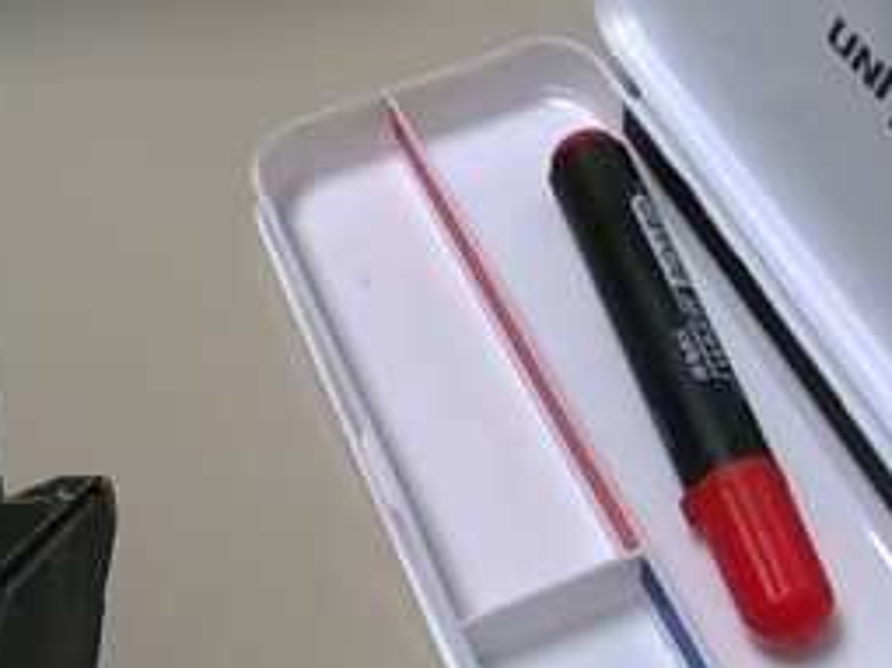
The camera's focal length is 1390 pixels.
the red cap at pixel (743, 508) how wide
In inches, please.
approximately 0.6 in
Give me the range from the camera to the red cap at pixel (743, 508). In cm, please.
approximately 24.2 cm
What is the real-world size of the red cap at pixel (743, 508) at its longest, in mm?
approximately 34 mm
